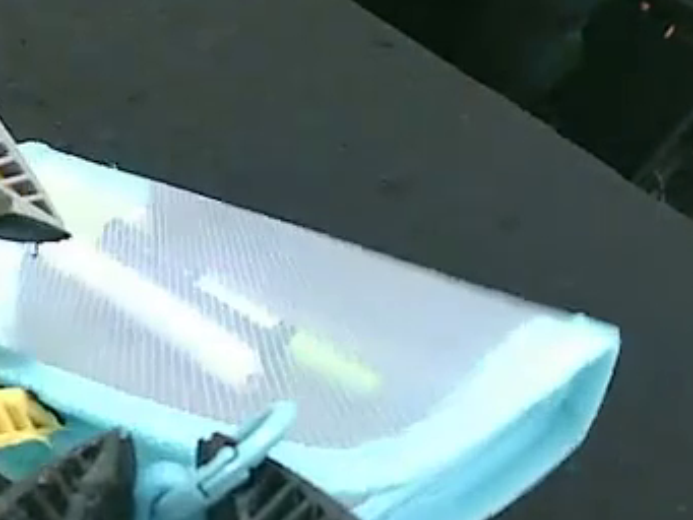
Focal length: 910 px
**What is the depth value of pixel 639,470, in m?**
It's 0.344 m away.

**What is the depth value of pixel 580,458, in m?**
It's 0.336 m away.

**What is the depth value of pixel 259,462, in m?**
It's 0.116 m away.

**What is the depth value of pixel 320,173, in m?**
It's 0.381 m away.

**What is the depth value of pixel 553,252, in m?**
It's 0.406 m away.

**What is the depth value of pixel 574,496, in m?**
It's 0.324 m away.

